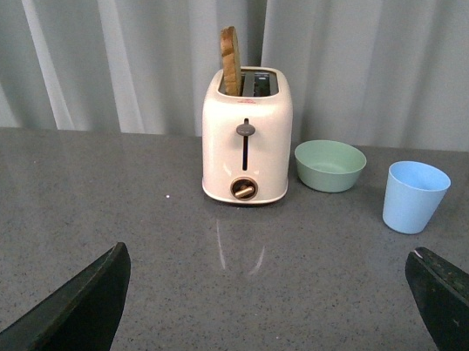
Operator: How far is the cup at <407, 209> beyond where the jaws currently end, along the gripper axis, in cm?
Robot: 31.0
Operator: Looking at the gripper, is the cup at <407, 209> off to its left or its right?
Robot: right
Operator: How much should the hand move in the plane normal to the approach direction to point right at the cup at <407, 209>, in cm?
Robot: 22.6 to the right / 19.3 down
